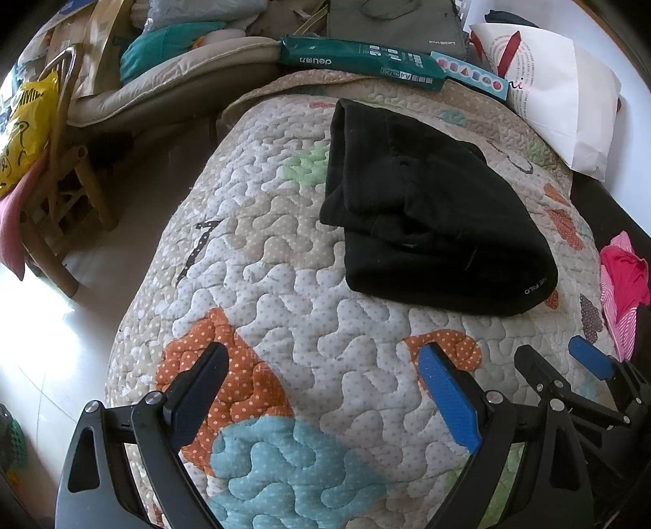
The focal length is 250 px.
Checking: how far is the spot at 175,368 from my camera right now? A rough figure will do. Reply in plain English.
The depth of the spot at 175,368 is 12 cm.
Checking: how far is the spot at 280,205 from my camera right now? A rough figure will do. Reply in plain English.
The depth of the spot at 280,205 is 19 cm.
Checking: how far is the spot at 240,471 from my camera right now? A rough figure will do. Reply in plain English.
The depth of the spot at 240,471 is 9 cm.
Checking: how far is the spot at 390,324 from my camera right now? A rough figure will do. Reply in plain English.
The depth of the spot at 390,324 is 14 cm.
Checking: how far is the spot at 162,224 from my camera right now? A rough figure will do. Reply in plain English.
The depth of the spot at 162,224 is 56 cm.
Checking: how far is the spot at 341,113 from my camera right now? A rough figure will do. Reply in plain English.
The depth of the spot at 341,113 is 17 cm.
